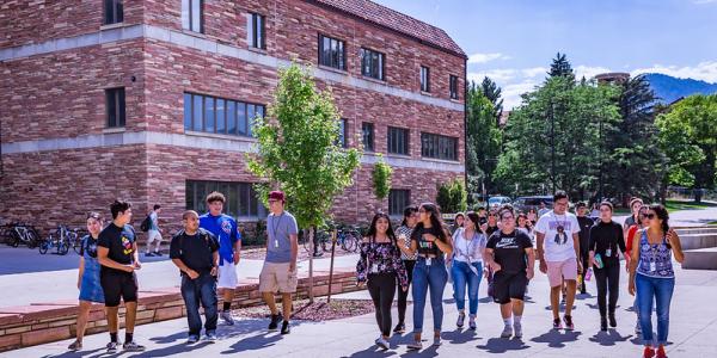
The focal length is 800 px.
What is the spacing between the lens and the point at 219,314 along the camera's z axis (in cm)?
1219

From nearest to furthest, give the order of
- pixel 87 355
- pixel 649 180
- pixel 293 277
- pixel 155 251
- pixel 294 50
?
pixel 87 355, pixel 293 277, pixel 155 251, pixel 294 50, pixel 649 180

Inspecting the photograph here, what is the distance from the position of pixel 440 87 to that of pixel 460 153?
4275 mm

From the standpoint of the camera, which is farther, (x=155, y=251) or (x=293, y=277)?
(x=155, y=251)

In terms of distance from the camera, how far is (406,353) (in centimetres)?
907

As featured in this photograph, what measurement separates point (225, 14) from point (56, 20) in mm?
5856

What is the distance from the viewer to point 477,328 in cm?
1084

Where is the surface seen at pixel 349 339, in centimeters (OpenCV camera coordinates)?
(-11, 203, 1011)

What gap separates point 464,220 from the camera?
12031 mm

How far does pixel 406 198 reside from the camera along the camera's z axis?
1599 inches

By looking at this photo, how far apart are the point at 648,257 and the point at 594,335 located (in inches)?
79.5

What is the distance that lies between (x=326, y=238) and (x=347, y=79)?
9431 mm

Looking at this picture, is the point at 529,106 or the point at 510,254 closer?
the point at 510,254

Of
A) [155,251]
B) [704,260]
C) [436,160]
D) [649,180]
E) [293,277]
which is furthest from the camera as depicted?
[649,180]

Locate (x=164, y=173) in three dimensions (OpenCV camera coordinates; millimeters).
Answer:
(-6392, -177, 26297)

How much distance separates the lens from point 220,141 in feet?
94.4

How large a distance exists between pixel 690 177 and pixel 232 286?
69.0m

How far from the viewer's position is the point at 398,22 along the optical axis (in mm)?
40781

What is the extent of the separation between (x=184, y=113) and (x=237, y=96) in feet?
8.86

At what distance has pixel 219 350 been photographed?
934 cm

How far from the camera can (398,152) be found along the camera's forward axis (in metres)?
40.0

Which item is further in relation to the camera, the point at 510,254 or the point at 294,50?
the point at 294,50

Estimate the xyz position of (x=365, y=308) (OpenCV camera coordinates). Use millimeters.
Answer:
(108, 2136, 13164)
